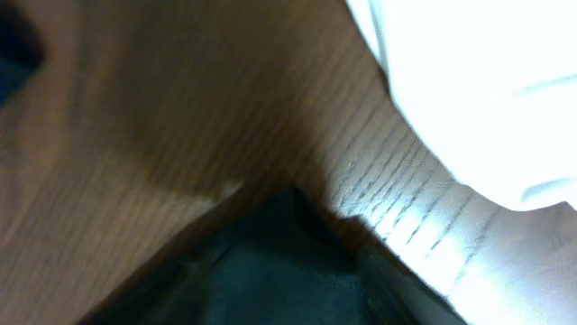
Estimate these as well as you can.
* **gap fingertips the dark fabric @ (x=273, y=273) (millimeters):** 26
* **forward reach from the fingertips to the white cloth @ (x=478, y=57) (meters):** 0.029
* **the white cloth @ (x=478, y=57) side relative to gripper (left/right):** right
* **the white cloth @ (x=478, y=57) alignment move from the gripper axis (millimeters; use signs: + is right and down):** 63, -63
